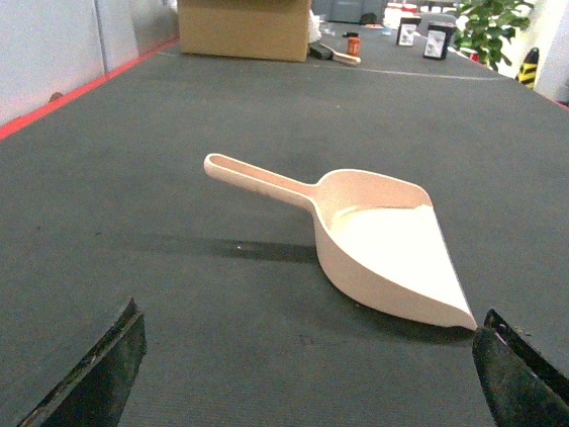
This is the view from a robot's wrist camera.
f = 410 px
Query: What depth would a depth sensor at the camera report for the point at column 305, row 57?
A. 236 cm
B. 148 cm
Result: B
Query: Which sits in front relative to the camera, the dustpan at column 383, row 253 or the point at column 550, row 142?
A. the dustpan at column 383, row 253
B. the point at column 550, row 142
Result: A
Query: Give the depth of the point at column 273, row 184 relative to the camera.
A. 42 cm
B. 27 cm
Result: A
